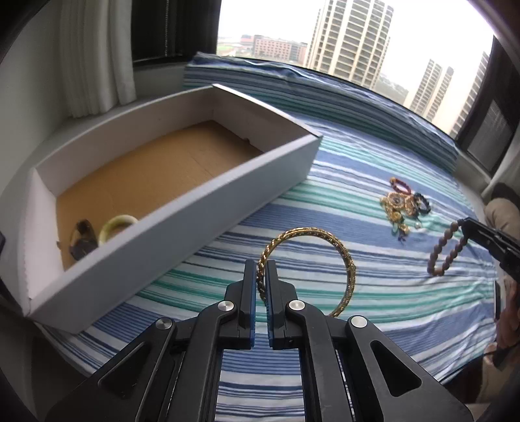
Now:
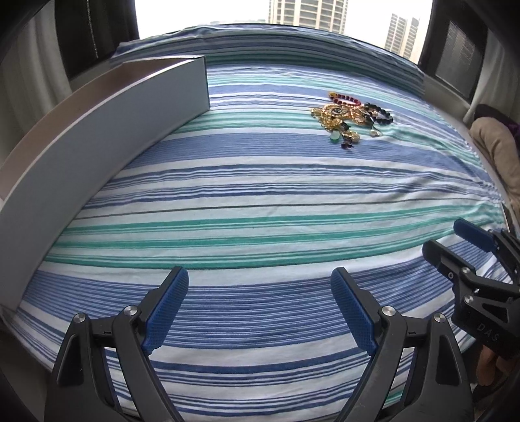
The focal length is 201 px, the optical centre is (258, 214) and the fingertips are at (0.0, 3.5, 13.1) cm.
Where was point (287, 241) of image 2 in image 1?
[366, 309]
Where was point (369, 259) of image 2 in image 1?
[403, 322]
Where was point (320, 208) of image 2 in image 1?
[383, 288]
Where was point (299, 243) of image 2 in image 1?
[372, 310]
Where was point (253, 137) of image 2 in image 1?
[345, 221]
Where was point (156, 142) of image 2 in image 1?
[266, 204]
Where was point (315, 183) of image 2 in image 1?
[382, 270]
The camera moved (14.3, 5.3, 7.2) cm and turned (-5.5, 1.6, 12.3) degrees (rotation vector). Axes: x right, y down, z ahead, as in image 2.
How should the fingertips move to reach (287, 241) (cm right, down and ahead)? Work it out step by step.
In image 1: (366, 309)
Lens distortion: too large to triangulate
Estimated depth ≈ 17.1 cm
Right of the camera = (x - centre x) * depth / focal length = (287 - 258) * 17.1 / 201 = 2.5 cm
Down from the camera = (y - centre y) * depth / focal length = (241 - 214) * 17.1 / 201 = 2.3 cm
From the fingertips = (right, down, depth) - fingertips = (2.5, 2.3, 17.1) - (0.0, 3.5, 13.1) = (2.5, -1.2, 4.0) cm
Between the fingers? no
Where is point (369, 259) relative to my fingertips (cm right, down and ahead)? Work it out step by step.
In image 1: (403, 322)
Lens distortion: too large to triangulate
Estimated depth ≈ 16.1 cm
Right of the camera ≈ 10.2 cm
Down from the camera ≈ 4.1 cm
From the fingertips = (right, down, depth) - fingertips = (10.2, 4.1, 16.1) - (0.0, 3.5, 13.1) = (10.2, 0.6, 3.0) cm
Between the fingers? no
